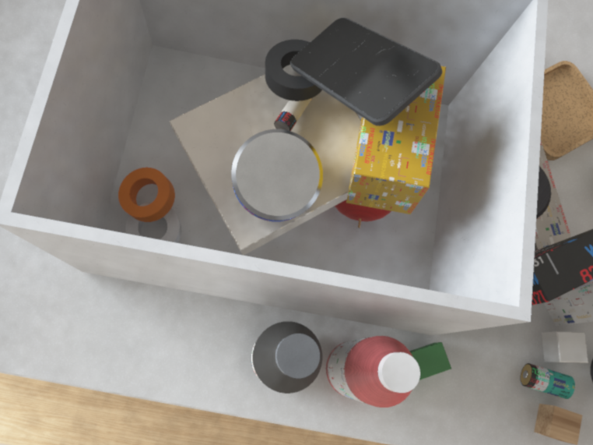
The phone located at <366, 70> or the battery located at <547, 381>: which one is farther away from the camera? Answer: battery
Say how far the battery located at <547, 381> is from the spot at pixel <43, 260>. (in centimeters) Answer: 57.0
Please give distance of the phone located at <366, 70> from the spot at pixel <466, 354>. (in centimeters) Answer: 34.5
